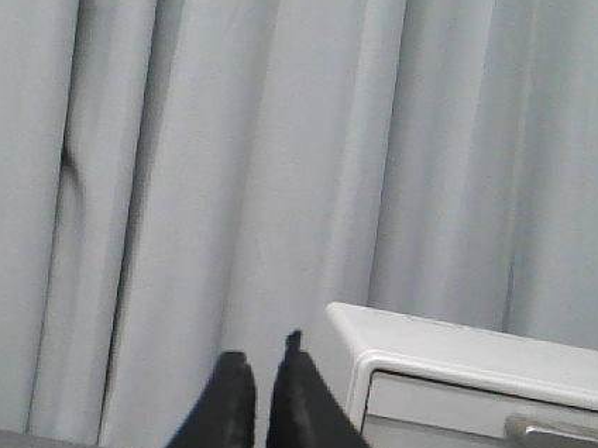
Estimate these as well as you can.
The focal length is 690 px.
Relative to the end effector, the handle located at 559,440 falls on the right.
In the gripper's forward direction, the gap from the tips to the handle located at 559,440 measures 19.0 cm.
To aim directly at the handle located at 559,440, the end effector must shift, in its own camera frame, down.
